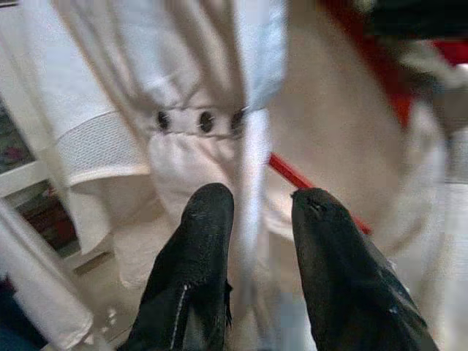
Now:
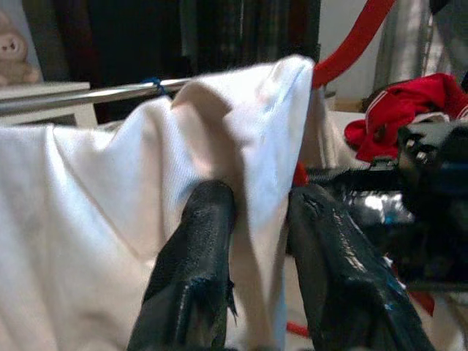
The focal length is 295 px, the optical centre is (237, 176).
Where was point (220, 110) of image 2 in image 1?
moved
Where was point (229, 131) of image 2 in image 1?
moved
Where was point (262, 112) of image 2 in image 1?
moved
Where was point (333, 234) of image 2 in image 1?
on the gripper
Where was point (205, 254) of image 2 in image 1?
on the gripper
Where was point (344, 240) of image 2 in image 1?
on the gripper
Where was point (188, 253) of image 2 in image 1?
on the gripper
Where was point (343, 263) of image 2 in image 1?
on the gripper
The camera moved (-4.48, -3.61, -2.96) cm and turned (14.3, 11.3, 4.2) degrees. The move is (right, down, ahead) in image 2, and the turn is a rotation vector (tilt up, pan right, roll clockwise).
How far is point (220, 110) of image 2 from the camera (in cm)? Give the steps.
Match in image 1: it moved, so can't triangulate
Depth ≈ 8.8 cm
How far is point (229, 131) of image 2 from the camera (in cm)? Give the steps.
Match in image 1: it moved, so can't triangulate
Depth ≈ 8.3 cm
